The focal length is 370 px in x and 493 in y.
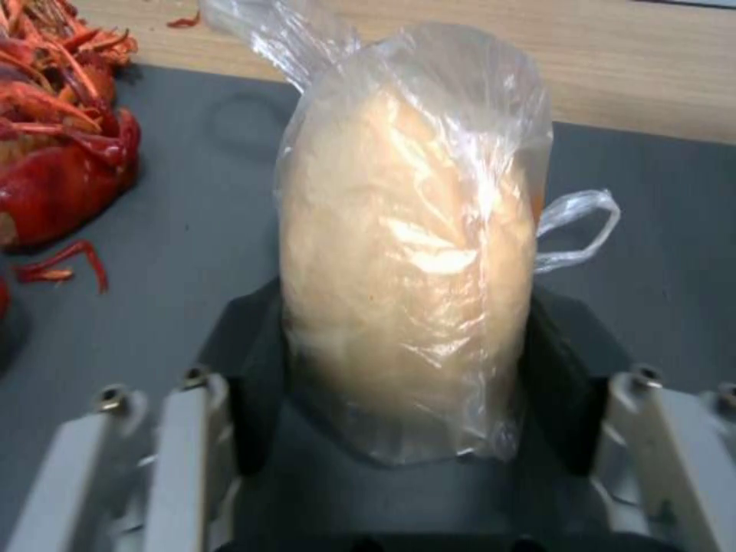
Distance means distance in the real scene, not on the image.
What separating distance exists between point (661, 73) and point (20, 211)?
0.320 metres

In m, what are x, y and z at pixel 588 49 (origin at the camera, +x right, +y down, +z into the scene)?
(0.144, -0.110, 0.242)

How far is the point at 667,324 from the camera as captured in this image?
0.121m

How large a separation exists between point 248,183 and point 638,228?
156 millimetres

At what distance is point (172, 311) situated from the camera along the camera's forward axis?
0.121 meters

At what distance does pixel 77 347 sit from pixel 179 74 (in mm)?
145

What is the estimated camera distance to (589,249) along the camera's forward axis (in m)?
0.136

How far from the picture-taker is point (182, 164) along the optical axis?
163 millimetres

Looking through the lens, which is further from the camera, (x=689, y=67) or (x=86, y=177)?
(x=689, y=67)

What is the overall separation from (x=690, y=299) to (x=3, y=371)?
0.221 m

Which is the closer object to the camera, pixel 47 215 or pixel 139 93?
pixel 47 215

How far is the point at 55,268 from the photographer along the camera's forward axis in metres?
0.133

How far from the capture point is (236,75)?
0.707 ft

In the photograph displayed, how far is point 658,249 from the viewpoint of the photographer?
13.6 centimetres

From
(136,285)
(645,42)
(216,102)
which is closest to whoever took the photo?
(136,285)

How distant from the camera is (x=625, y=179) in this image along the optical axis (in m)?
0.159

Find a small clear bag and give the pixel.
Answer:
(410, 253)

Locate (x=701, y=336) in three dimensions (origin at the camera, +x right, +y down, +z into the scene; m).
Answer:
(0.108, 0.015, 0.119)
